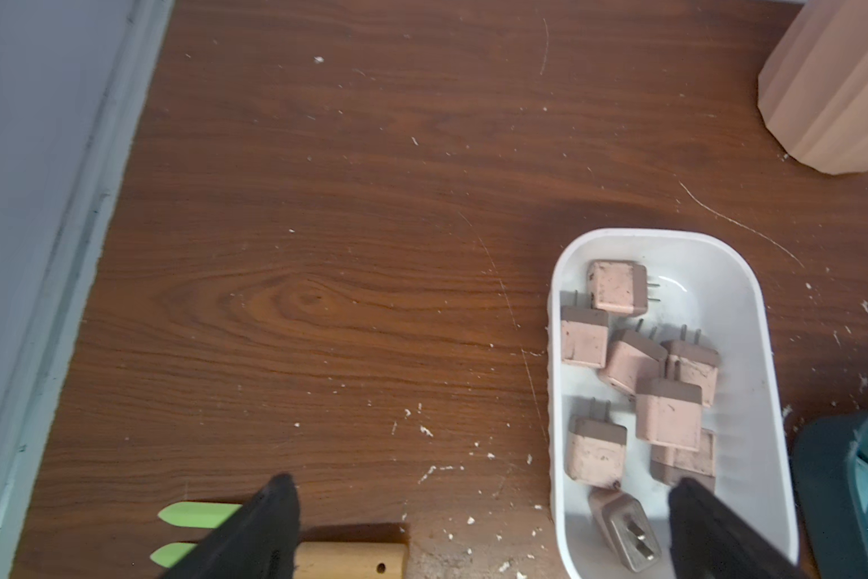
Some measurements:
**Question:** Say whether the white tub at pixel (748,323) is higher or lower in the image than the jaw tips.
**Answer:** The white tub at pixel (748,323) is higher in the image.

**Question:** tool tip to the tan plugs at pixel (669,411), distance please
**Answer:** The gap between the jaw tips and the tan plugs at pixel (669,411) is about 23.7 cm.

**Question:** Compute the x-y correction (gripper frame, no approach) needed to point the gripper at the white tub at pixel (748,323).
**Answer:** The in-plane displacement from the gripper axis to the white tub at pixel (748,323) amounts to 21.0 cm right and 8.6 cm down.

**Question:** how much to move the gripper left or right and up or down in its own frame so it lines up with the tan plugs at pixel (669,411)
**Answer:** To center the tan plugs at pixel (669,411) on the tool axis, the gripper moves 14.0 cm right and 13.1 cm down.

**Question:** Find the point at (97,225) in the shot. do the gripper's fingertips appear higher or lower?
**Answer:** In the shot, the gripper's fingertips appear lower than the point at (97,225).

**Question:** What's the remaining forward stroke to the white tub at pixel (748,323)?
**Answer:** The axial distance from the jaws to the white tub at pixel (748,323) is 18.0 cm.

